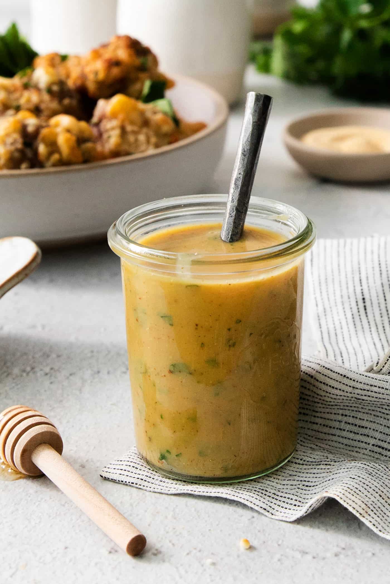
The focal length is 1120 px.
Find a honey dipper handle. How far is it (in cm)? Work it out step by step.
Position in the image: (88, 500)
Edges: (36, 448), (141, 551)
Apparent span = sqrt((141 - 36)**2 + (551 - 448)**2) = 147 px
Real span ~ 4.7 cm
Distance = focal length * real span / apparent span = 1120 * 4.7 / 147 = 35.8 cm
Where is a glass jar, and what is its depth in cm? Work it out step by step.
Position in the image: (213, 341)
Edges: (209, 197), (220, 482)
Apparent span = sqrt((220 - 209)**2 + (482 - 197)**2) = 285 px
Real span ~ 9.5 cm
Distance = focal length * real span / apparent span = 1120 * 9.5 / 285 = 37.3 cm
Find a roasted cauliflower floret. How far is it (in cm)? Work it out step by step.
Position in the image: (114, 69)
Edges: (63, 74), (157, 64)
Apparent span = sqrt((157 - 63)**2 + (74 - 64)**2) = 95 px
Real span ~ 5.1 cm
Distance = focal length * real span / apparent span = 1120 * 5.1 / 95 = 60.1 cm
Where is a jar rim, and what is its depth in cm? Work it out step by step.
Position in the image: (204, 257)
Edges: (109, 231), (314, 229)
Apparent span = sqrt((314 - 109)**2 + (231 - 229)**2) = 205 px
Real span ~ 6.9 cm
Distance = focal length * real span / apparent span = 1120 * 6.9 / 205 = 37.7 cm
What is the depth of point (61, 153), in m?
0.531
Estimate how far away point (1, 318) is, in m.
0.517
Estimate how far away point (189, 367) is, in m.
0.366
